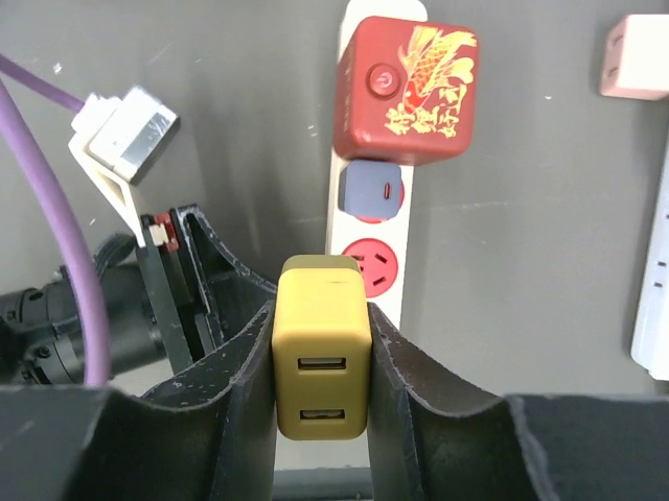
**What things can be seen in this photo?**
There are white power strips, a yellow block with two slots, a red block with a gold design, a grey-blue plug, a white adapter, a purple cable and black gripper parts on a grey surface.

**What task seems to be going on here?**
plugging adapters into a power strip

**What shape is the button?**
round

**From the empty red socket at x=372, y=263, how far is the strip at x=337, y=228 in inches?**
1.1

